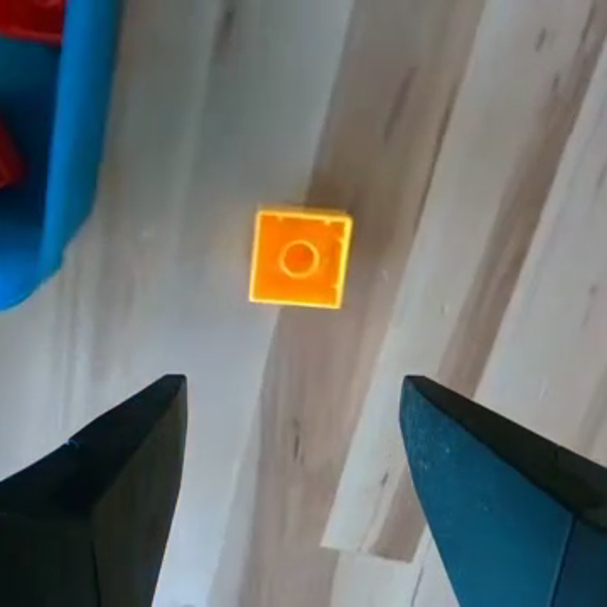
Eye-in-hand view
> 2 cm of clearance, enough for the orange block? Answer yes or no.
No
